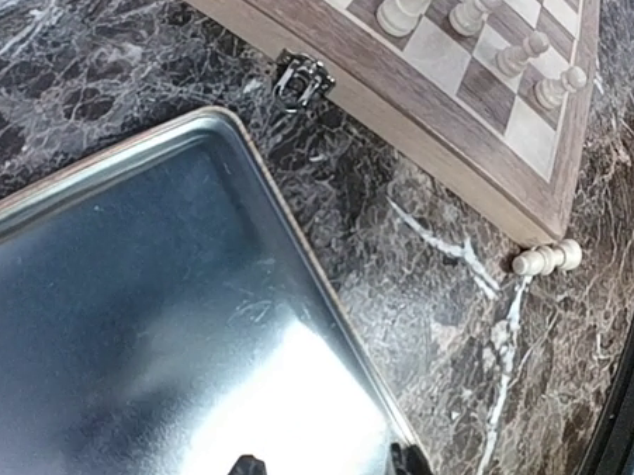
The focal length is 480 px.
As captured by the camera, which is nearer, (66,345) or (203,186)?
(66,345)

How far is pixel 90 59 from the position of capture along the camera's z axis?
16.7cm

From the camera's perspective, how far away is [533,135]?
0.715 feet

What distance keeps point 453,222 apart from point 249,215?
97mm

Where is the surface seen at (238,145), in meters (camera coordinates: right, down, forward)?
(-0.029, -0.034, 0.177)

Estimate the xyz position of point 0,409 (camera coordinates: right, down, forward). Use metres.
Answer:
(-0.105, 0.058, 0.130)

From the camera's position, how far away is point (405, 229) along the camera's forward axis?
206 mm

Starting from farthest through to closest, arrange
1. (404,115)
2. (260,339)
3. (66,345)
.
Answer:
(404,115) > (260,339) > (66,345)

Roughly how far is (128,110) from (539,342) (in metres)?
0.22

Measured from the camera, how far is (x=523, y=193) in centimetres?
20.6

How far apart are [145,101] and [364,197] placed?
0.10 metres

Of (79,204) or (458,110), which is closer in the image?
(79,204)

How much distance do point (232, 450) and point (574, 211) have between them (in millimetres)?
225

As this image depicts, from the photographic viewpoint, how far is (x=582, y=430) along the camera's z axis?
22.6 centimetres

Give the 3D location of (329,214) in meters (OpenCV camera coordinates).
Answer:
(0.005, -0.009, 0.194)

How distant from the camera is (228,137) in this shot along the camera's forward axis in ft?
0.57

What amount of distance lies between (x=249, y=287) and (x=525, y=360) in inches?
5.56

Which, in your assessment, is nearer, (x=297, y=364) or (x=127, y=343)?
(x=127, y=343)

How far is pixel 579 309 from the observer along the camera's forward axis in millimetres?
242

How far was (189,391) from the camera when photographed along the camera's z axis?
157 mm

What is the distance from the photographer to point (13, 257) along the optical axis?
14.2cm

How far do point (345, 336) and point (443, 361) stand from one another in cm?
4.9

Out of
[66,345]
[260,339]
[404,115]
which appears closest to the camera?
[66,345]
